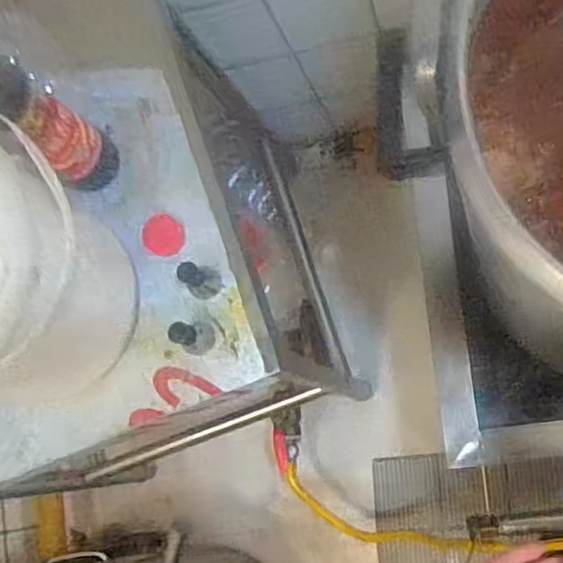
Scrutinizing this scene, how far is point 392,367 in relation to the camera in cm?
140.0

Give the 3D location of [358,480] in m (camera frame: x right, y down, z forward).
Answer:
(0.160, 0.421, 1.319)

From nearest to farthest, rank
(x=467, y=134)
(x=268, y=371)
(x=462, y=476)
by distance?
(x=467, y=134)
(x=268, y=371)
(x=462, y=476)

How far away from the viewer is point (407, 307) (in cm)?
142.9

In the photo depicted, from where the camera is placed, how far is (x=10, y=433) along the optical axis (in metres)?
0.742

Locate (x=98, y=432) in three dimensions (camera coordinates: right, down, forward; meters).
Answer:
(-0.197, 0.170, 0.740)

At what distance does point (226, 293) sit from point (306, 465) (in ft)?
2.352

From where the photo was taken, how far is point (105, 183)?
0.744m

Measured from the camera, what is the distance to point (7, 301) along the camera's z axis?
534mm

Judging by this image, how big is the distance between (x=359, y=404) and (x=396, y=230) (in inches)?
15.25

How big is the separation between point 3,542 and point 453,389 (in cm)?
102.0

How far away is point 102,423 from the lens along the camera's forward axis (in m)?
0.742

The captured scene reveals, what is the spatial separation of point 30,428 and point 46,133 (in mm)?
291

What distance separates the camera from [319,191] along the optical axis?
56.17 inches

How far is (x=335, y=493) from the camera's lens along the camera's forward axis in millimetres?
1286

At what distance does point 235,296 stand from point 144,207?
0.143 metres

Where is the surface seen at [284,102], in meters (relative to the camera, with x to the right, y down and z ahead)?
(0.016, -0.324, 1.326)

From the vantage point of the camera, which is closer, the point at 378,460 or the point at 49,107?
the point at 49,107

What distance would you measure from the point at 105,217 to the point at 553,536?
2.470 ft

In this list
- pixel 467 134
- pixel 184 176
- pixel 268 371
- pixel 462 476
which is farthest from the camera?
pixel 462 476

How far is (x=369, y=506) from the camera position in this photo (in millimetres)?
1304

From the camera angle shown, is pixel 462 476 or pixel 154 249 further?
pixel 462 476
